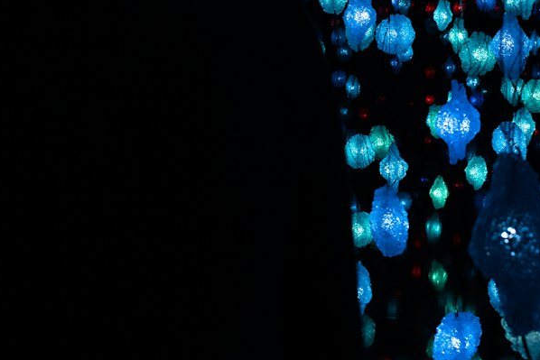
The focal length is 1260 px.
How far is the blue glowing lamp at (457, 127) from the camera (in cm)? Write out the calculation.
Edges: (455, 80), (451, 163)
Physical span: about 24.7 cm
Apparent span = sqrt((455 - 451)^2 + (163 - 80)^2) = 83 px
Depth = focal length * physical span / apparent span = 1260 * 24.7 / 83 = 375.0 cm
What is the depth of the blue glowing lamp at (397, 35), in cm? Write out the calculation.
Edges: (396, 13), (396, 61)
Physical span: about 16.1 cm
Apparent span = 61 - 13 = 48 px
Depth = focal length * physical span / apparent span = 1260 * 16.1 / 48 = 422.6 cm
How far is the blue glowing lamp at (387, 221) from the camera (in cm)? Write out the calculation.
Edges: (384, 185), (394, 256)
Physical span: about 21.0 cm
Apparent span = sqrt((394 - 384)^2 + (256 - 185)^2) = 72 px
Depth = focal length * physical span / apparent span = 1260 * 21.0 / 72 = 367.5 cm
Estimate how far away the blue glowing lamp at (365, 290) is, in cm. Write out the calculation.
Edges: (360, 262), (363, 312)
Physical span: about 16.1 cm
Apparent span = sqrt((363 - 360)^2 + (312 - 262)^2) = 50 px
Depth = focal length * physical span / apparent span = 1260 * 16.1 / 50 = 405.7 cm
